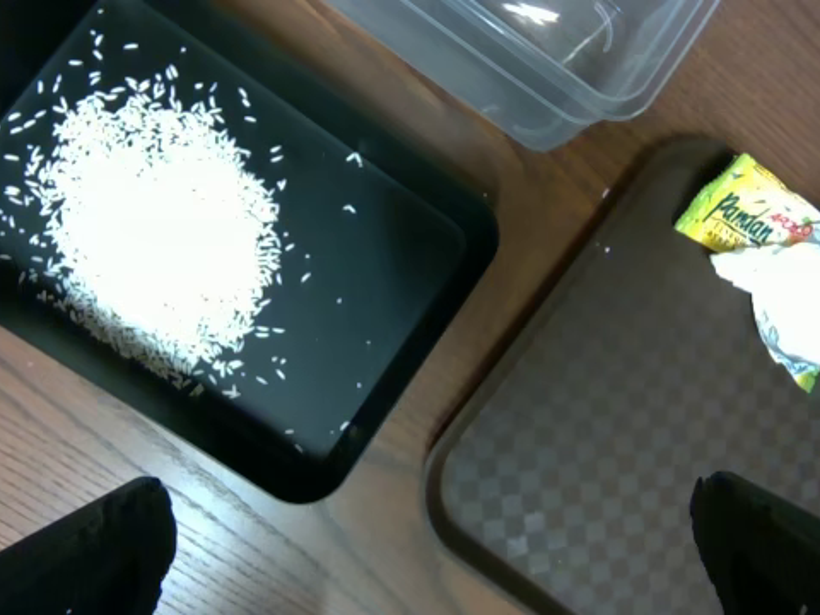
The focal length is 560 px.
(1) Which direction, right or left, takes the gripper farther from the black tray near 397,257? Answer in JSON.
Solution: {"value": "right"}
(2) is the brown tray near 636,398 to the right of the robot's gripper? Answer in JSON.
Solution: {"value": true}
(3) Image-space vertical direction needed to move the black tray near 397,257 onto the brown tray near 636,398: up or down? Answer in JSON.
Solution: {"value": "down"}
